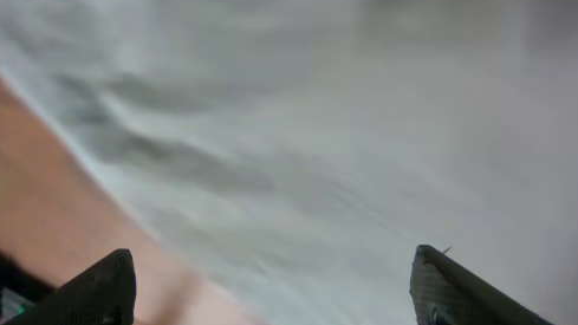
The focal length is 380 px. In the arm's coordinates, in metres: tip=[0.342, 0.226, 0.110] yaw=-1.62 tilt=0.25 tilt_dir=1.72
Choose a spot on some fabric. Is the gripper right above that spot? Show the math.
Fabric: pixel (341, 93)
Where the gripper would land: (329, 96)
Offset right in the picture ≈ 0.006 m
Offset up in the picture ≈ 0.002 m
Picture right, in the arm's axes = (cos(yaw), sin(yaw)) = (cos(-1.62), sin(-1.62)) = (-0.049, -0.999)
Picture up, in the arm's axes = (-sin(yaw), cos(yaw)) = (0.999, -0.049)
Move = offset right × picture right + offset up × picture up = 0.006 × (-0.049, -0.999) + 0.002 × (0.999, -0.049) = (0.002, -0.006) m
New position = tip + move = (0.342, 0.226) + (0.002, -0.006) = (0.344, 0.220) m
Length of the move = √(0.002² + (-0.006)²) = 0.006 m
Lined up (within 0.02 m)? 0.006 < 0.02, so yes
